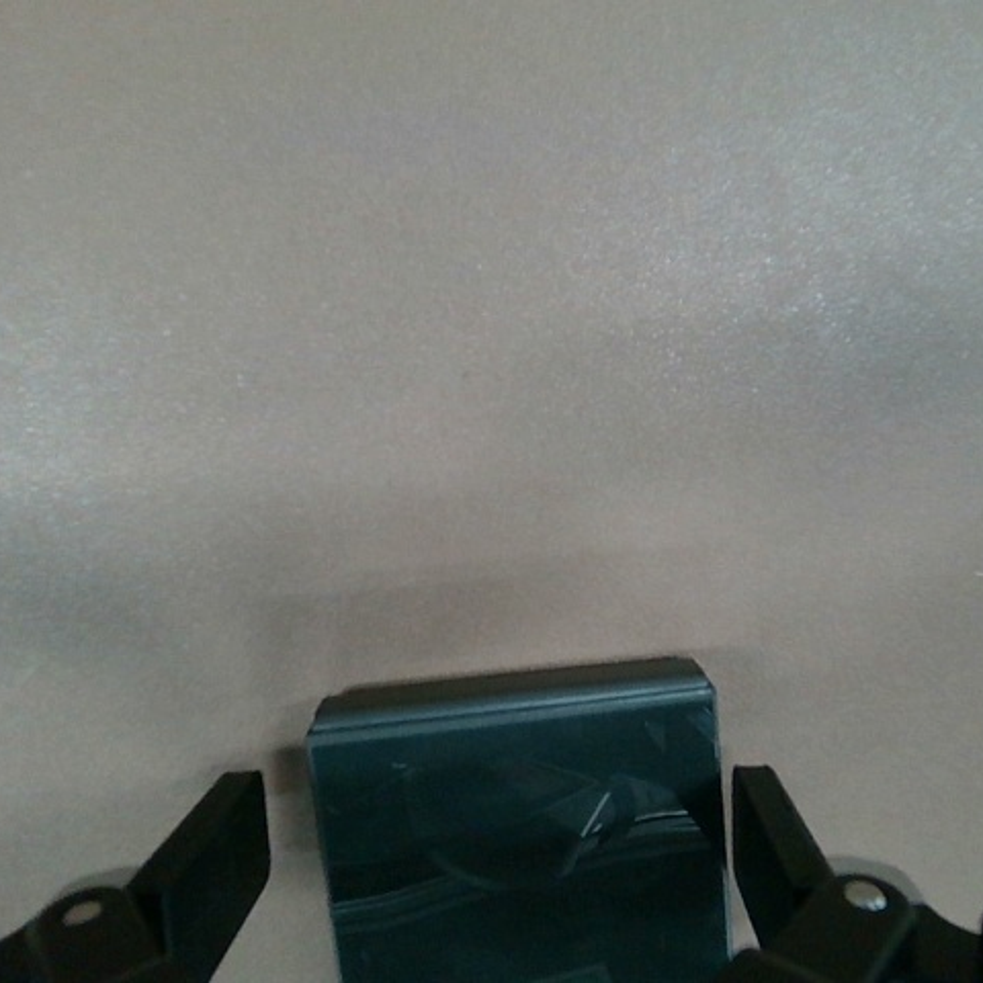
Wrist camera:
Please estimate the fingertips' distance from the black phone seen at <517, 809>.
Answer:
Approximately 0.032 m
